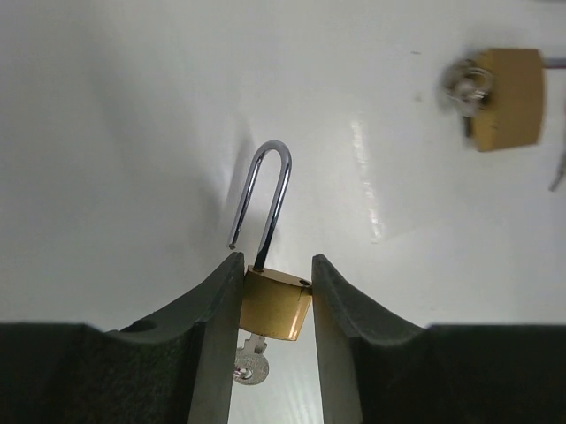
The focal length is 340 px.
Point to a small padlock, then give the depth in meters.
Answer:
[276, 307], 0.141 meters

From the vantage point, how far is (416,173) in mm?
203

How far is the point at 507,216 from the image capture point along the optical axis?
23.5cm

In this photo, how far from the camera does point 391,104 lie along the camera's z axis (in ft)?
0.622

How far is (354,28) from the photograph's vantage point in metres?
0.175

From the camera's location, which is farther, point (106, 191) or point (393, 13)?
point (393, 13)

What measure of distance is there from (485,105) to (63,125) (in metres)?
0.215

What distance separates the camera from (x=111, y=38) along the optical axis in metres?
0.141

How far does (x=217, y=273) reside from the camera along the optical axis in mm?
116

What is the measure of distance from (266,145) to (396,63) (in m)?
0.091

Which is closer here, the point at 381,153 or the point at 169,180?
the point at 169,180

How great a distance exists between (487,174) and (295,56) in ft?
0.483

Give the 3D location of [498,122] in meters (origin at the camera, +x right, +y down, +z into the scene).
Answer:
(0.121, -0.054, 0.194)

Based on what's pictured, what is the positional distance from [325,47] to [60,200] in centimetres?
14.3

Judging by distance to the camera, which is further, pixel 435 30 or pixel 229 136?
pixel 435 30

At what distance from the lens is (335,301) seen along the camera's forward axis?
0.091 meters

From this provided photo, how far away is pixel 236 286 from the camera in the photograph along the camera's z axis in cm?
11.8

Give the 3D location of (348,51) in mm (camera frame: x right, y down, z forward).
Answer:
(32, -85, 176)
